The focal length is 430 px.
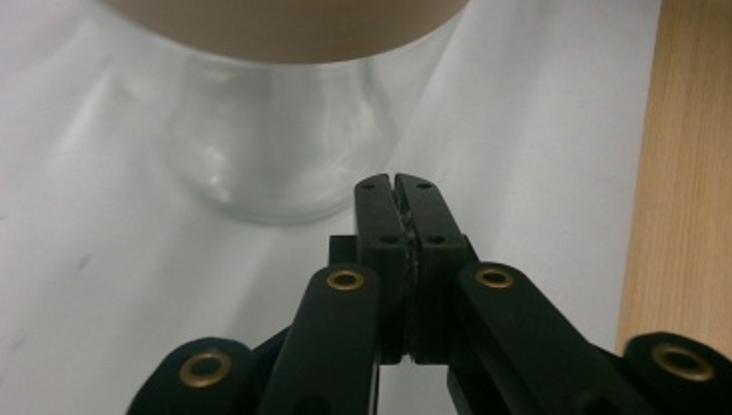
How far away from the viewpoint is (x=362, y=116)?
15.9cm

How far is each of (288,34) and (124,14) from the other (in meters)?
0.025

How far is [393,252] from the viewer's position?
3.25 inches

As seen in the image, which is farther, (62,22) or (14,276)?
(62,22)

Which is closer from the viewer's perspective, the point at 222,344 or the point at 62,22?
the point at 222,344

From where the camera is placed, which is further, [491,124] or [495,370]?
[491,124]

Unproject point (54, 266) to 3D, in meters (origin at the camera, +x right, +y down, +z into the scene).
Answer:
(-0.089, 0.017, 0.122)

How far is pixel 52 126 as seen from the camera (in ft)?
0.451

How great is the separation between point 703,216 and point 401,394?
0.510 ft

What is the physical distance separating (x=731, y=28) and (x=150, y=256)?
30.4cm

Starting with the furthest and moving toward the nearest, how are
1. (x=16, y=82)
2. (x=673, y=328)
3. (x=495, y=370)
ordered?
1. (x=673, y=328)
2. (x=16, y=82)
3. (x=495, y=370)

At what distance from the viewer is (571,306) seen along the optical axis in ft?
0.476

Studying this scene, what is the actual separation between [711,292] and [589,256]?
64mm

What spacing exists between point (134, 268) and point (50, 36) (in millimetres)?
90

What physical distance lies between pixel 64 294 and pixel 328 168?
8.6 centimetres

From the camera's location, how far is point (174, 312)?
12.3 cm

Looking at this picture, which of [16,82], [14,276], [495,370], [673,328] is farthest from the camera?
[673,328]

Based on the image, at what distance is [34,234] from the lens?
12.5 centimetres

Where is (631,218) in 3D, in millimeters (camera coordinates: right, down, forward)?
(99, 4, 162)

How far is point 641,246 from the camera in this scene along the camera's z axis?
17.4 centimetres

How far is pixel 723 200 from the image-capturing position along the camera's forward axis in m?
0.191

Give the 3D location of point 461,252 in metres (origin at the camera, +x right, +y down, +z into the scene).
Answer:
(0.018, 0.009, 0.082)

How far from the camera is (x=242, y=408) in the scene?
5.5 cm
